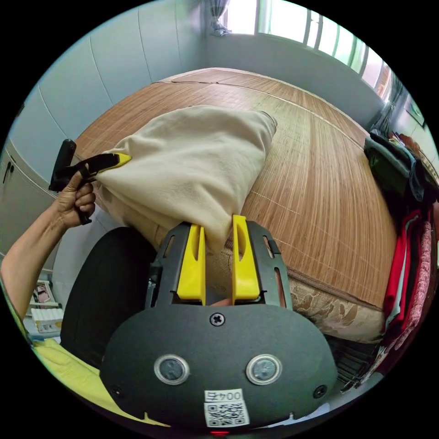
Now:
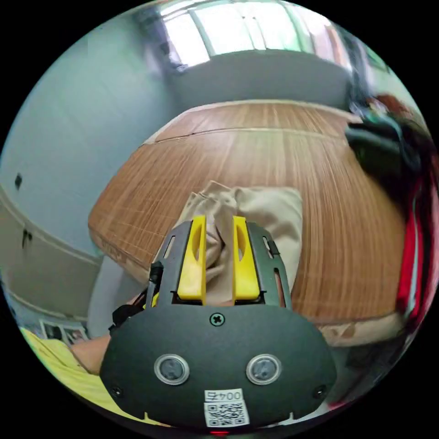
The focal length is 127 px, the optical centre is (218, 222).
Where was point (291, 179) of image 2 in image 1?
[314, 148]
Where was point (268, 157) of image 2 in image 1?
[295, 123]
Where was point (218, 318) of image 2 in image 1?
on the gripper
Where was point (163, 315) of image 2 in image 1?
on the gripper
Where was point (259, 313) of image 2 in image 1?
on the gripper
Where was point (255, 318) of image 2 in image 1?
on the gripper
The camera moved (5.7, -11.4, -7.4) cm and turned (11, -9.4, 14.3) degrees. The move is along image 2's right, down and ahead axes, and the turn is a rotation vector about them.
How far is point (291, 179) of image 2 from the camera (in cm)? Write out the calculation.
Same point in image 1: (314, 148)
Lens distortion: too large to triangulate
Estimated depth ≈ 37.4 cm
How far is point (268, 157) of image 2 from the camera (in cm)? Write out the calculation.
Same point in image 1: (295, 123)
Lens distortion: too large to triangulate
Estimated depth ≈ 44.0 cm
